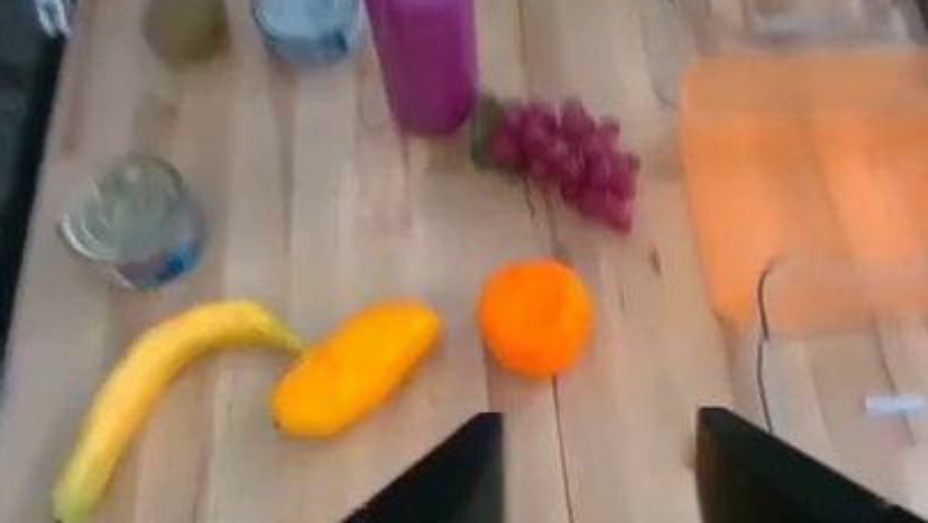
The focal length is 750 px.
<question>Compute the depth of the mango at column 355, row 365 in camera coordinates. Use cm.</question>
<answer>roughly 45.2 cm</answer>
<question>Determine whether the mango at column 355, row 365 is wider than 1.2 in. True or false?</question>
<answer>true</answer>
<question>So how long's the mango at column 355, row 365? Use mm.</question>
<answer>roughly 114 mm</answer>
